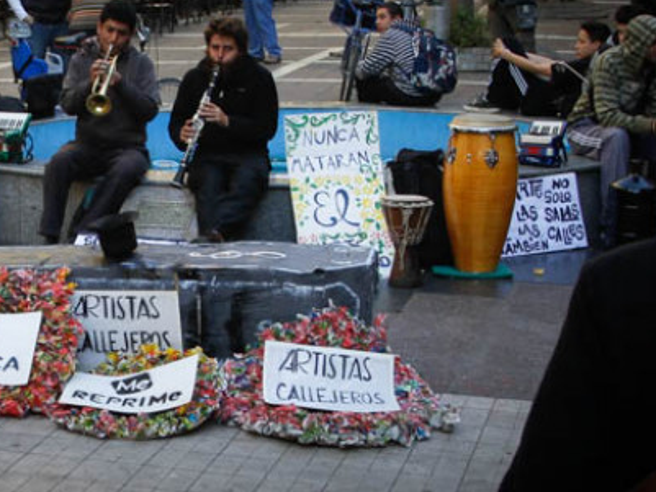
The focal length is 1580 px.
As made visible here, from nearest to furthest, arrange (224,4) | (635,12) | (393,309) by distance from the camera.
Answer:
(393,309), (635,12), (224,4)

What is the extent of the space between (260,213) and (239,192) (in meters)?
0.45

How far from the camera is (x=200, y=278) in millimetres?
6933

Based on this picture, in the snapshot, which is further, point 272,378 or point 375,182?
point 375,182

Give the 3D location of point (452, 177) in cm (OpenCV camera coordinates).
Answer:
(70, -39, 902)

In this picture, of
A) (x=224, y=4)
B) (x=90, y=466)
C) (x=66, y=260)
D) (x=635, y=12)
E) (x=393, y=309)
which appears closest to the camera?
(x=90, y=466)

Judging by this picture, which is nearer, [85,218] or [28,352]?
[28,352]

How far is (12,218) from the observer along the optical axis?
32.6ft

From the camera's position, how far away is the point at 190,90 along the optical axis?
29.5 ft

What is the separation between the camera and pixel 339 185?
9454 millimetres

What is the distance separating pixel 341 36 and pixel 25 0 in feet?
35.5

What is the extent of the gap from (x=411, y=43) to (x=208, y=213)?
4.74 metres

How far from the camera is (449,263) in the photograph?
30.5 feet

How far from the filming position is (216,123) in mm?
8815

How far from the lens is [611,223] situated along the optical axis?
9.62 m

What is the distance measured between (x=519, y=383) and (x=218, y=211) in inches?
96.9

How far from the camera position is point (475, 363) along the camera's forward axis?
24.6 feet

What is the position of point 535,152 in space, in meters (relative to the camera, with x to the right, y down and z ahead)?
(1.31, -0.59, 10.15)

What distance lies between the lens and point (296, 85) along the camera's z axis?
679 inches

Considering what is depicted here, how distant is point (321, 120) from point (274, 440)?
11.9 feet

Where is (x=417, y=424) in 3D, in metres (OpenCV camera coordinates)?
(0.35, 0.71, 6.32)

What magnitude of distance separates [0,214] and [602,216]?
378 cm

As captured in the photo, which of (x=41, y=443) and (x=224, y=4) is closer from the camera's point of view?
(x=41, y=443)
